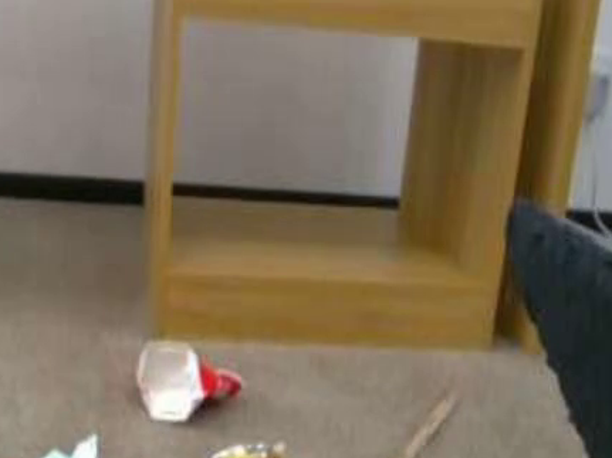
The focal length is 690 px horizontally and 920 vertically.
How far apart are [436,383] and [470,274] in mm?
205

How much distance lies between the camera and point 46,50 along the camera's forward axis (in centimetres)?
153.4

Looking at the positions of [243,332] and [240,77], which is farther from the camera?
[240,77]

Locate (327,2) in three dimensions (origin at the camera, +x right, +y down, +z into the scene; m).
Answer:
(0.026, -0.256, 1.049)

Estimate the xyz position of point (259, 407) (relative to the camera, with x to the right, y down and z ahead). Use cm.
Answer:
(-6.9, 18.7, 95.3)

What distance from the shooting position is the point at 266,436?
896mm

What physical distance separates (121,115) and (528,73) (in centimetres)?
90.8

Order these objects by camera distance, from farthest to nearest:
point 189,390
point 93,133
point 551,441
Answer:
point 93,133 → point 551,441 → point 189,390

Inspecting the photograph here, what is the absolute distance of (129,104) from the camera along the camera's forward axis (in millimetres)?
1609

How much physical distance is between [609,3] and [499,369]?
1053 millimetres

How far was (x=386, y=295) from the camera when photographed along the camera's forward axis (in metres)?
1.17

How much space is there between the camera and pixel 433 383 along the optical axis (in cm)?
110.3

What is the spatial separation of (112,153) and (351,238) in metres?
0.64

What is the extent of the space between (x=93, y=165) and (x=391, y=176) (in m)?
0.76

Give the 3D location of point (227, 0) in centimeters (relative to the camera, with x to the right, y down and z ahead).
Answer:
(-11.9, -25.4, 100.6)

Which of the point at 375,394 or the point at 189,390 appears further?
the point at 375,394

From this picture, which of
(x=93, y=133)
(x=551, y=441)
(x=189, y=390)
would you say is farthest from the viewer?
(x=93, y=133)

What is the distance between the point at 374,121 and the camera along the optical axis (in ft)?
5.83

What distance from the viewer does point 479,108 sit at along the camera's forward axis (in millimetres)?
1262

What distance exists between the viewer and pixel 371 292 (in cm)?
115.6

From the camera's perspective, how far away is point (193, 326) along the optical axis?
1.08 metres

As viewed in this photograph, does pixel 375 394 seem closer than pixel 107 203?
Yes

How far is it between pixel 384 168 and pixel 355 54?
23.0 cm
